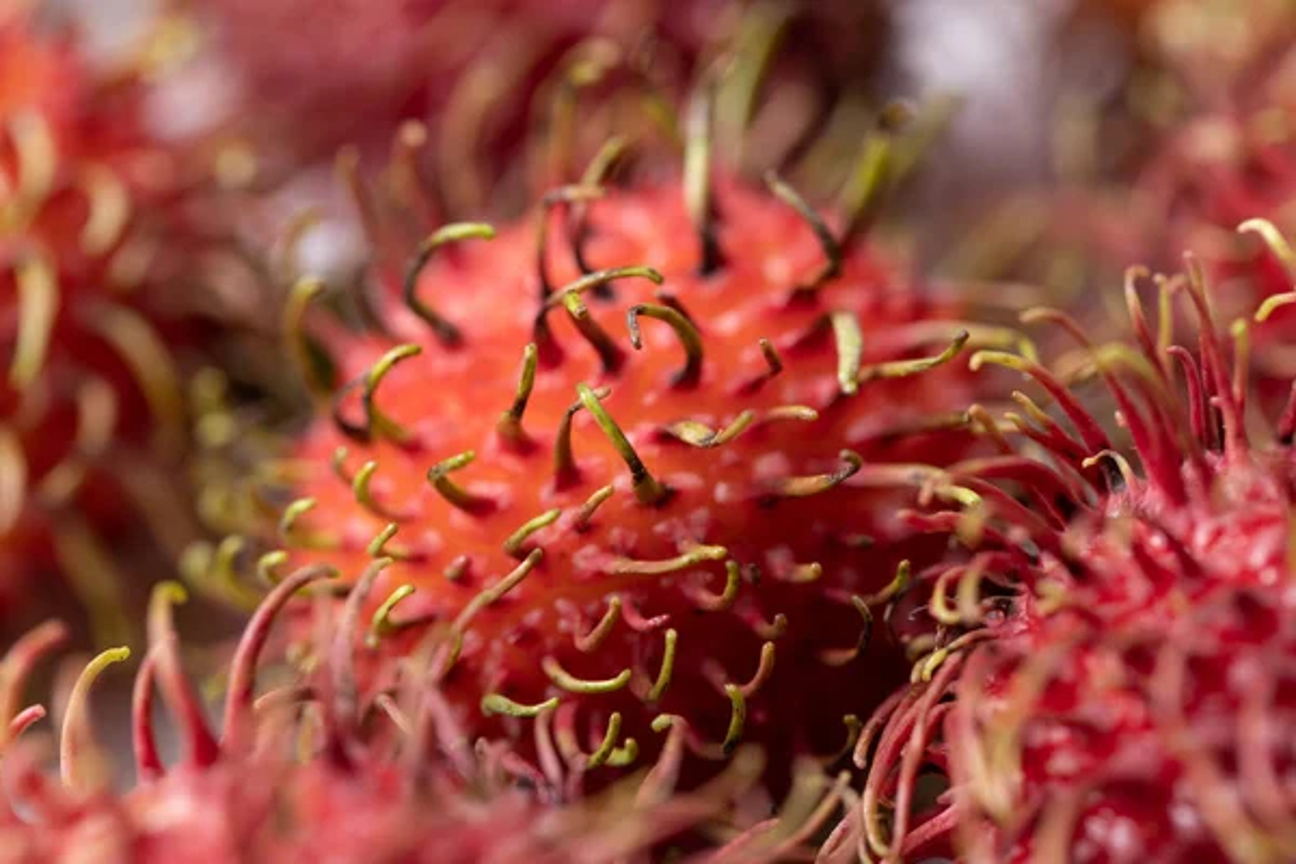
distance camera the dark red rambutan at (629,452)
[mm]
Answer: 146 millimetres
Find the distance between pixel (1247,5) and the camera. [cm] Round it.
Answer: 20 centimetres
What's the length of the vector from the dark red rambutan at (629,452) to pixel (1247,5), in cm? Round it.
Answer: 9 centimetres
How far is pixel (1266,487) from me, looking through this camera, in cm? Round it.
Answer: 14 centimetres
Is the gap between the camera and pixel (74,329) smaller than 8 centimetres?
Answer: No
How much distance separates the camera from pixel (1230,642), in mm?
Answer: 132 millimetres
